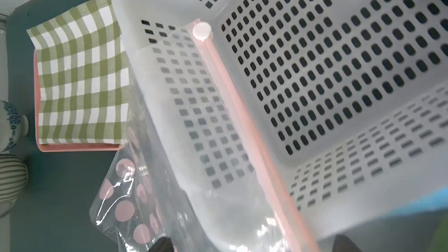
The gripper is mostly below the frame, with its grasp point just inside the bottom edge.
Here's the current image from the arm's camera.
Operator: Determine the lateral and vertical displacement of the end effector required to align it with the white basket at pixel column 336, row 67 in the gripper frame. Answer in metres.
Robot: Right 0.082 metres, up 0.038 metres.
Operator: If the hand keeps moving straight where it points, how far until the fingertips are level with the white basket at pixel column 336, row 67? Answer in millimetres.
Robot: 151 millimetres.
